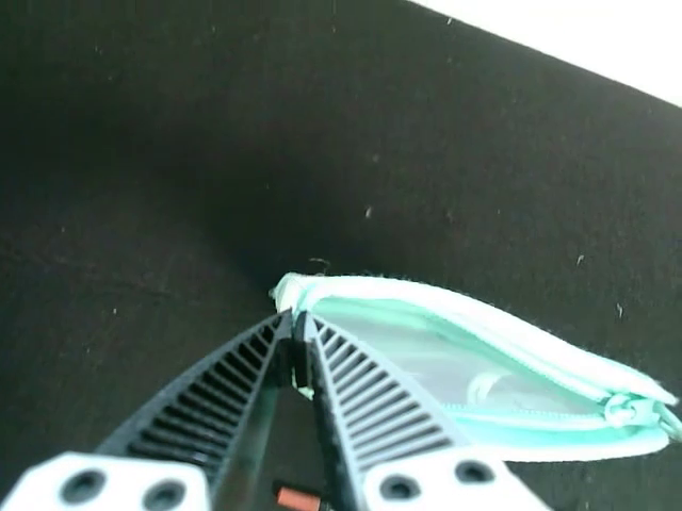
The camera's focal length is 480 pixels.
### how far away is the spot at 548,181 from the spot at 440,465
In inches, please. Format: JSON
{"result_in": 9.5}

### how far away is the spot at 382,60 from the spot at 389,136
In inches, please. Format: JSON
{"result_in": 1.8}

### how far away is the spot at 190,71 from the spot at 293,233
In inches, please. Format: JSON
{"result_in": 4.2}

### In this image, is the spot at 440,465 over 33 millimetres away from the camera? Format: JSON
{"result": true}

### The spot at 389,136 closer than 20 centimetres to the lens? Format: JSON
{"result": false}

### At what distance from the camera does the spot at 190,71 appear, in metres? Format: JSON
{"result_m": 0.270}

